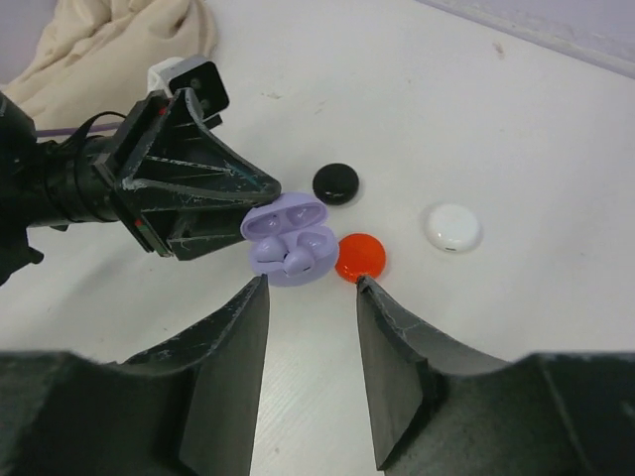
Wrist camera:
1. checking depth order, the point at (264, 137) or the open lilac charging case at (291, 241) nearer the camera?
the open lilac charging case at (291, 241)
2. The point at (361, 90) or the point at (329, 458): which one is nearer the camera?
the point at (329, 458)
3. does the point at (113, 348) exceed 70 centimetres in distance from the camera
no
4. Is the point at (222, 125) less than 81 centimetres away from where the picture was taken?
yes
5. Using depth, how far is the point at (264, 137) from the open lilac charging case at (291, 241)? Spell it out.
twenty-nine centimetres
